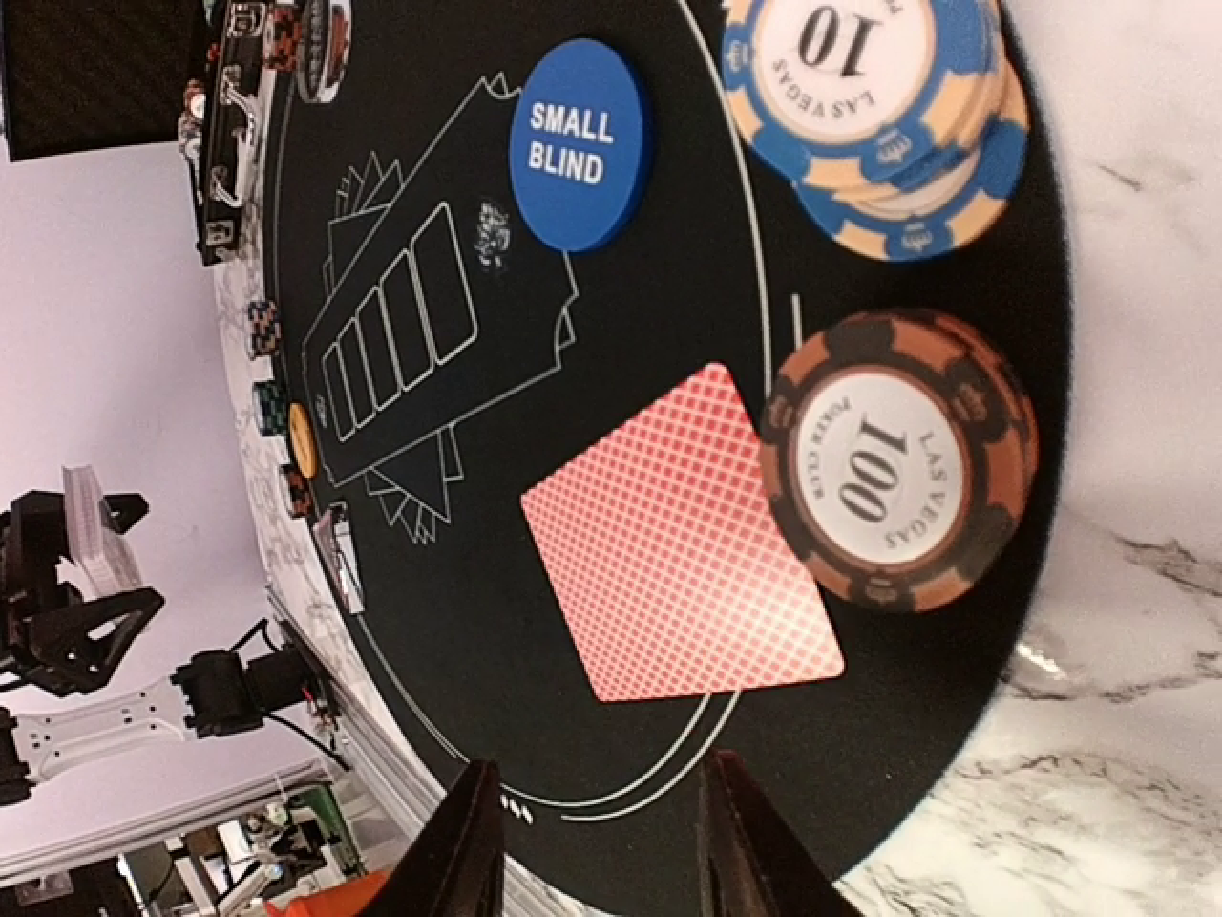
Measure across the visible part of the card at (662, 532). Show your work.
True size ≈ 6.3 cm
Opposite edges: (620, 428), (725, 690)
Size in pixels = √((725 - 620)² + (690 - 428)²) = 282 px
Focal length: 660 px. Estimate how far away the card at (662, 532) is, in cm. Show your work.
Distance = focal length × true size / size in pixels = 660 × 6.3 / 282 = 14.7 cm
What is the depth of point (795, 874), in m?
0.06
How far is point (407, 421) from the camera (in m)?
0.25
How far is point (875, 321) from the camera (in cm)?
7.7
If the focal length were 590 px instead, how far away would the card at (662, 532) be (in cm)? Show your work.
Distance = focal length × true size / size in pixels = 590 × 6.3 / 282 = 13.2 cm
